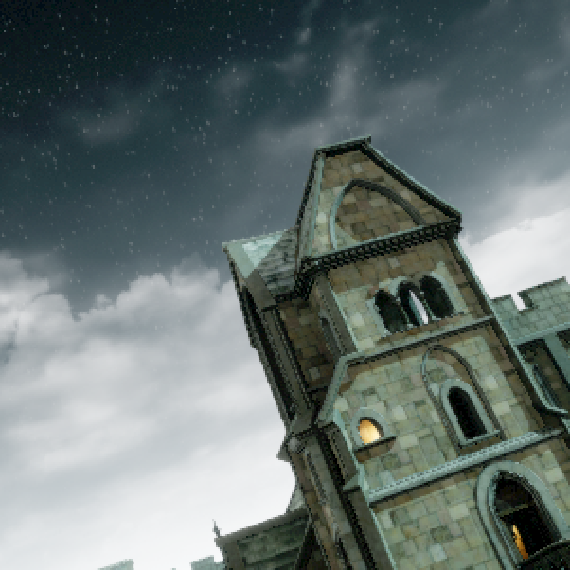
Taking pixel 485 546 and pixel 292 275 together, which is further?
pixel 292 275

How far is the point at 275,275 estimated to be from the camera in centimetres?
2607

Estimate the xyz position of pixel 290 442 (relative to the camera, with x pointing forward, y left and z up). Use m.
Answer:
(25.50, -0.18, -6.66)

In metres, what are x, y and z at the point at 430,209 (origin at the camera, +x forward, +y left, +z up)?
(24.69, -5.73, 2.99)

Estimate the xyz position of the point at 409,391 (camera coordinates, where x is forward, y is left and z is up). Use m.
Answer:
(21.52, -4.33, -3.74)

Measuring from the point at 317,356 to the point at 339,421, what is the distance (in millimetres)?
4106

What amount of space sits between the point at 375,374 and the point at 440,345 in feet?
8.89

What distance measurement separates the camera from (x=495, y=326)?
23.0 meters

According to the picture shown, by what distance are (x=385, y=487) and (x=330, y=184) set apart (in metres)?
11.7

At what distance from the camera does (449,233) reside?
80.2 ft

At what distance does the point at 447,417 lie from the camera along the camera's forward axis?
21337mm

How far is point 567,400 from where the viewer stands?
980 inches

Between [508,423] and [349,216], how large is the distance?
9.58m

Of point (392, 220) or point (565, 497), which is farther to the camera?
point (392, 220)

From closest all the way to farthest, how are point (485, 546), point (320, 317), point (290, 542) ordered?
point (485, 546)
point (320, 317)
point (290, 542)

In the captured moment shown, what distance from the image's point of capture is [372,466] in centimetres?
2015

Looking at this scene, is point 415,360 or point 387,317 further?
point 387,317

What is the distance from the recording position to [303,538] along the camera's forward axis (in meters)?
28.2

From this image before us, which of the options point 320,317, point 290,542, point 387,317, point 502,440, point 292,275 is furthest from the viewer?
point 387,317

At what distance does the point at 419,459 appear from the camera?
2049cm

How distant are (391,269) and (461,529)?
9.43m

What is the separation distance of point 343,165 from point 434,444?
11.5 metres

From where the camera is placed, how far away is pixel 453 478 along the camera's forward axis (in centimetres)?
2014
